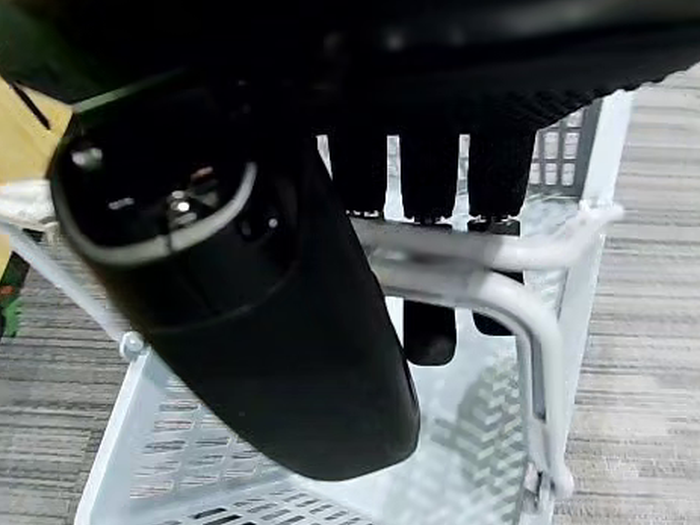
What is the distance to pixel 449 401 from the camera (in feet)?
1.473

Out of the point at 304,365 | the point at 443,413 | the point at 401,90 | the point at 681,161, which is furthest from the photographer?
the point at 681,161

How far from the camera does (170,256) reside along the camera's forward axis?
5.7 centimetres

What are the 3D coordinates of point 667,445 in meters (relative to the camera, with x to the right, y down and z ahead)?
(0.420, 0.242, 0.557)

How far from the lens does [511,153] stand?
0.308 feet

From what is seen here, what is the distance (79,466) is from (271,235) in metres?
0.723

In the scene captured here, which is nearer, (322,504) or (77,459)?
(322,504)

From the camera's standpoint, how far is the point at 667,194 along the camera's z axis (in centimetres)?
75.8

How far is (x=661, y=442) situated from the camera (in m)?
0.560

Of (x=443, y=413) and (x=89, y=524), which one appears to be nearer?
(x=89, y=524)

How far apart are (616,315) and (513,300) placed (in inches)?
26.20

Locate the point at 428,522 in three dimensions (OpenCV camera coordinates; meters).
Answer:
(0.071, 0.236, 0.401)

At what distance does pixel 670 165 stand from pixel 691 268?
22.1cm

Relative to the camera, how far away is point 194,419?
0.323 m

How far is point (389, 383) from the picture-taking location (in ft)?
0.309

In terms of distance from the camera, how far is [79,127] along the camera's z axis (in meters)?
0.065

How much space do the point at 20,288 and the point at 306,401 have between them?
85.0cm

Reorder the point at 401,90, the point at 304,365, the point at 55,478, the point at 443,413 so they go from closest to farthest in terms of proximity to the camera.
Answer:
1. the point at 401,90
2. the point at 304,365
3. the point at 443,413
4. the point at 55,478

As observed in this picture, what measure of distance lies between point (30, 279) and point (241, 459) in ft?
2.018

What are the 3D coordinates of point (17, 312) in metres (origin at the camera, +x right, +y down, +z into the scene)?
(-0.510, 0.078, 0.752)

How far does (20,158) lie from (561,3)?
33.40 inches

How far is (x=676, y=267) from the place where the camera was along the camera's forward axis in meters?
0.685

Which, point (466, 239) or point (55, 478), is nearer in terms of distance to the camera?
point (466, 239)
